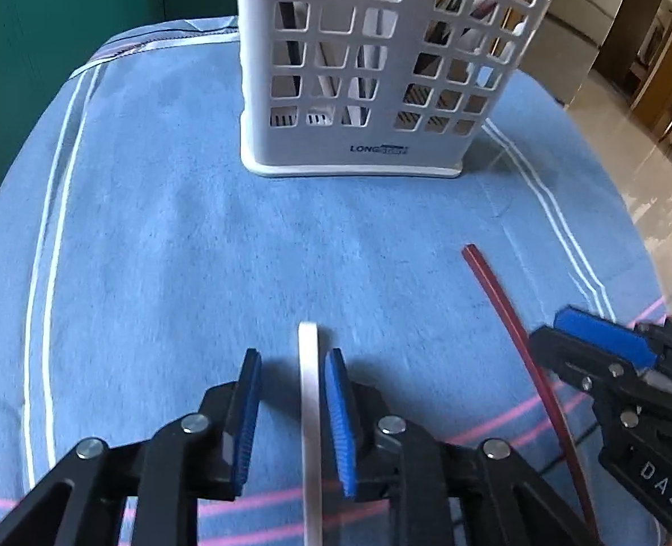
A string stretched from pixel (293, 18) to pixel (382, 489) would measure 151 mm.
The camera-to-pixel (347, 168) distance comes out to 182 mm.
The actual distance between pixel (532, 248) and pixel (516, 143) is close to 110 mm.
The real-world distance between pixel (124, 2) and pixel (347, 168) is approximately 1280 mm.
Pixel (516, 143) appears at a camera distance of 246 mm.
